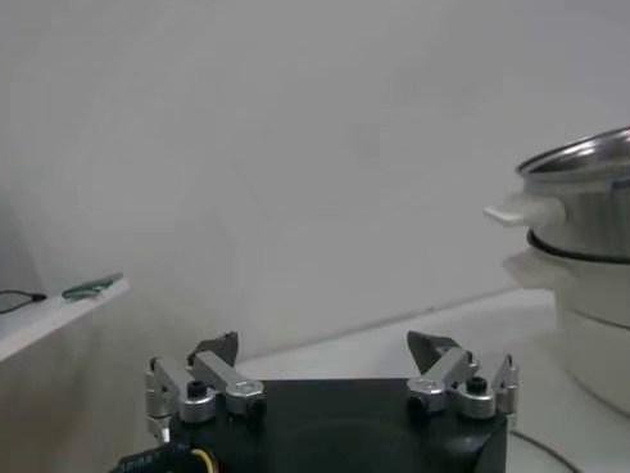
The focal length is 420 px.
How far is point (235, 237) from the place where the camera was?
0.709 m

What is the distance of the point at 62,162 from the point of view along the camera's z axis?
2.310 ft

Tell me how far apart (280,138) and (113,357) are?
1.648 ft

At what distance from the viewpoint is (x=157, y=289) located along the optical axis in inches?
28.89

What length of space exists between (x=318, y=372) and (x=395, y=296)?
0.626 ft

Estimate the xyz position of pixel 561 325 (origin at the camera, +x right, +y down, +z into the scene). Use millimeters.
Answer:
(243, 88, 421)

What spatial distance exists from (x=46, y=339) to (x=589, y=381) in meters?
0.846

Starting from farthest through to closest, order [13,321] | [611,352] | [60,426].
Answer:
[60,426] > [13,321] > [611,352]

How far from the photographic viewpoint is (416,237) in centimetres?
69.3

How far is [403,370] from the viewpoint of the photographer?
54.5 cm

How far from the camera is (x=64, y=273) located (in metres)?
0.737

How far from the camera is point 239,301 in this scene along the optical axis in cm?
72.8

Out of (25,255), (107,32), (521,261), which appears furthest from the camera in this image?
(25,255)

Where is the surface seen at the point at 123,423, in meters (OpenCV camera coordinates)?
(-0.365, 0.355, 0.784)

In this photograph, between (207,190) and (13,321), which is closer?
(13,321)

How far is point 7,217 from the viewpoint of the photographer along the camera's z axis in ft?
2.384

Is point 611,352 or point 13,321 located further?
point 13,321

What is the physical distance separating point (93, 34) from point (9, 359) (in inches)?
24.25

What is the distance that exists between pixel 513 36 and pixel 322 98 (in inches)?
11.68

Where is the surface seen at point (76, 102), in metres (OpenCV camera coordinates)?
(-0.397, -0.223, 0.686)

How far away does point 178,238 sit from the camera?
0.715 metres

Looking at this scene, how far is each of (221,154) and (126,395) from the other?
18.98 inches

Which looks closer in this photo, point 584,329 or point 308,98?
point 584,329
